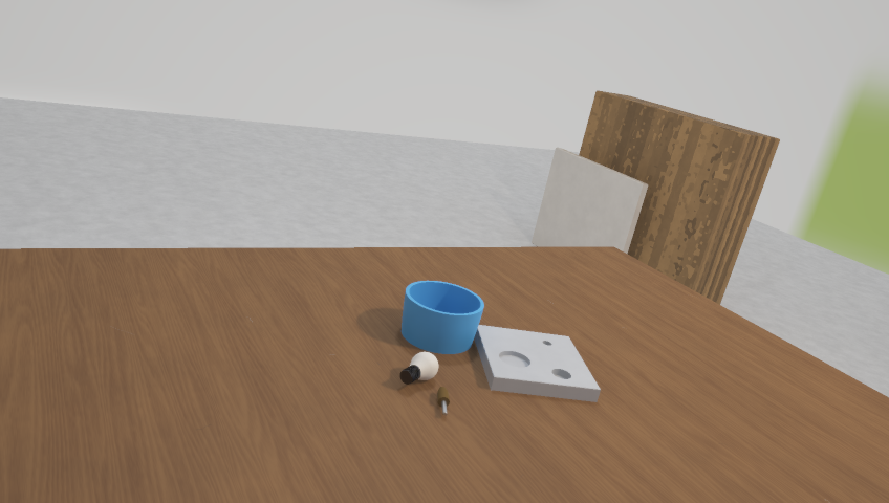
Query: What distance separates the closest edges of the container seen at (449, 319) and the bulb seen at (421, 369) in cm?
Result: 4.0
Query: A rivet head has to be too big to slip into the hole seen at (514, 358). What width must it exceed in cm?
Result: 3.2
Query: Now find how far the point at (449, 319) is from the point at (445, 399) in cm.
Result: 9.9
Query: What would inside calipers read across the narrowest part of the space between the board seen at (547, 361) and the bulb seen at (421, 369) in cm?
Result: 5.2
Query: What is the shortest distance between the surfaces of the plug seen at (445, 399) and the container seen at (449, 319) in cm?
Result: 7.5
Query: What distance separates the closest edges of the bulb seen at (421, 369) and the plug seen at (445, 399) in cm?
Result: 1.4
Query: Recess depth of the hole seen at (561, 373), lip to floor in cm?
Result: 0.7
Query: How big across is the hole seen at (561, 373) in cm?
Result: 1.9
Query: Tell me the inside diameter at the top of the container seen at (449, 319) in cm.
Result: 7.5
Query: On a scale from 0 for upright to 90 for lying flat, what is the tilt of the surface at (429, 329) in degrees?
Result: 5
